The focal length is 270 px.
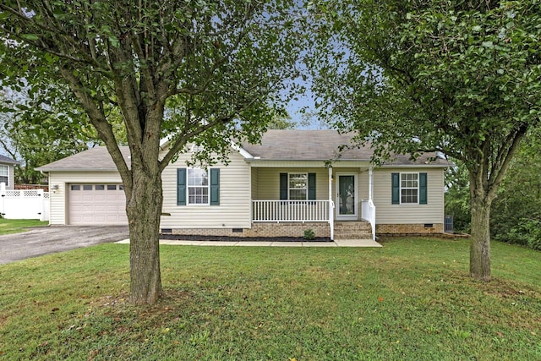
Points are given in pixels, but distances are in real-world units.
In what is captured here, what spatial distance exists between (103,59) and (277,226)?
757cm

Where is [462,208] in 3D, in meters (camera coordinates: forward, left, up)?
(12.35, -8.74, -1.27)

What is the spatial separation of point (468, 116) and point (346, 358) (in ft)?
12.9

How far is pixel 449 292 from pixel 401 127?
279 cm

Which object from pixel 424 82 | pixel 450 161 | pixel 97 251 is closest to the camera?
pixel 424 82

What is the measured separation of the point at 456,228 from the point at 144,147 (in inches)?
566

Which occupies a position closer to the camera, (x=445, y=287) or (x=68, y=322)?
(x=68, y=322)

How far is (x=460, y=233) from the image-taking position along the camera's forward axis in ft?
36.7

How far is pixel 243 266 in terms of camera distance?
235 inches

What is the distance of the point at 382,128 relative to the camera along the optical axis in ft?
15.0

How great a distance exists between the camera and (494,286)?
4.66 m

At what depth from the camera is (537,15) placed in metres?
3.08

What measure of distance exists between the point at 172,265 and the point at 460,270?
6155 millimetres

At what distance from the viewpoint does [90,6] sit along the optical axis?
2.56m

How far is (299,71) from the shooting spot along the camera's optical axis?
4.86m

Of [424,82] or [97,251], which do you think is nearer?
[424,82]

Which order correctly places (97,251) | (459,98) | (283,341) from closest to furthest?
1. (283,341)
2. (459,98)
3. (97,251)

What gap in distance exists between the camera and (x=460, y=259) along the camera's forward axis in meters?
6.77

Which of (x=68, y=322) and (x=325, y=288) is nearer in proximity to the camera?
(x=68, y=322)

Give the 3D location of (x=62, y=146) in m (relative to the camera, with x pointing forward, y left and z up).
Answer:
(5.63, 4.32, 0.70)

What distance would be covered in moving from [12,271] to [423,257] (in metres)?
9.33

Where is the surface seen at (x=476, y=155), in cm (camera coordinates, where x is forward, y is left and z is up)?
(477, -361, 45)

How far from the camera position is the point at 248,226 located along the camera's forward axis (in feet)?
32.6
